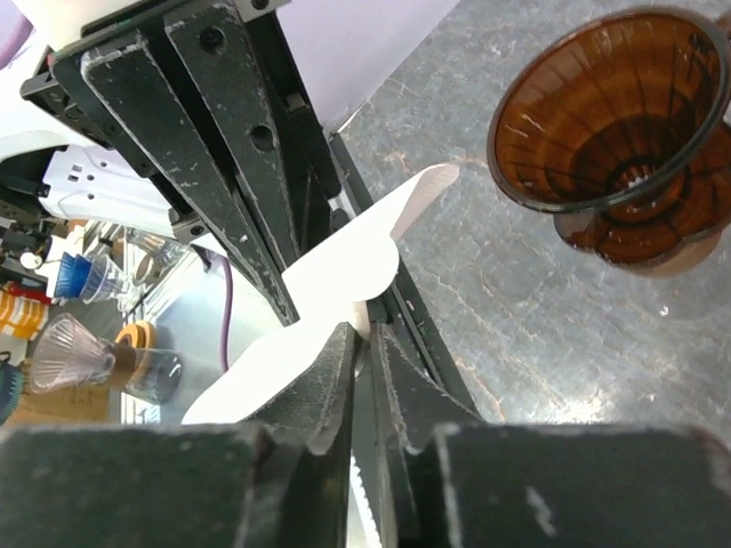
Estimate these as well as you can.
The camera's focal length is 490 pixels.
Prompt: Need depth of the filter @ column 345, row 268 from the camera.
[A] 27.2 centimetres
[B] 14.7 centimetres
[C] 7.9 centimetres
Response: [B] 14.7 centimetres

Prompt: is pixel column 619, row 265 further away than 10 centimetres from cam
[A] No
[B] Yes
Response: [B] Yes

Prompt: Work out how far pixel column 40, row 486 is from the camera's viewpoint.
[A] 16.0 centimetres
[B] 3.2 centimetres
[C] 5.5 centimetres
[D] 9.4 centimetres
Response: [B] 3.2 centimetres

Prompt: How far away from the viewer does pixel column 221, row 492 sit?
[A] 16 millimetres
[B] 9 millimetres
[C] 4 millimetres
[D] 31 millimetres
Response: [D] 31 millimetres

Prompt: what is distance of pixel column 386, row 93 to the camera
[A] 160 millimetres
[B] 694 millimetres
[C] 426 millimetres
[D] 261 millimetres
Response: [B] 694 millimetres

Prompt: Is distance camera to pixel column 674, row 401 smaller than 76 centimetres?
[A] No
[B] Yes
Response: [B] Yes

